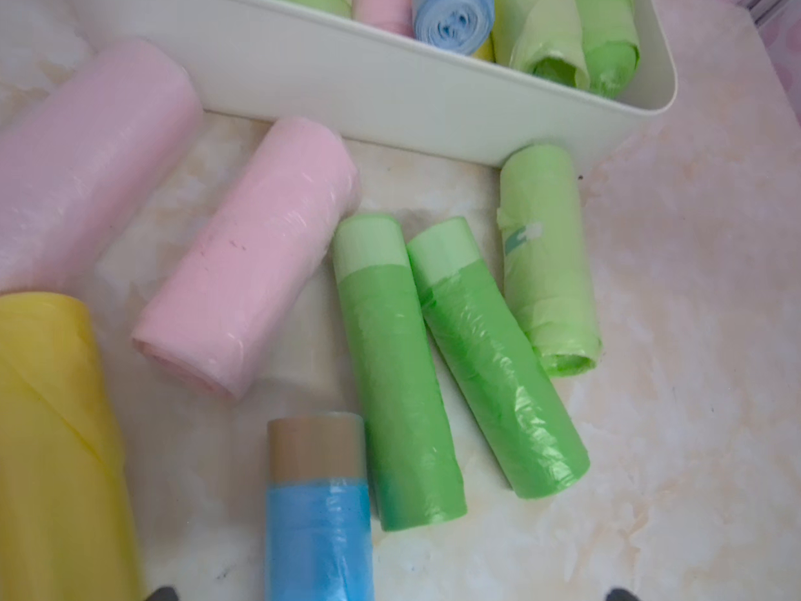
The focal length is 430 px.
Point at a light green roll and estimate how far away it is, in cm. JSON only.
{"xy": [509, 392], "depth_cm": 22.3}
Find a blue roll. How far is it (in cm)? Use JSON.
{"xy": [440, 13], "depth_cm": 23.5}
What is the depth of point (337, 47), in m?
0.21
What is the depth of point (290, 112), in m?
0.24
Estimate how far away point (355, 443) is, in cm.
18.7
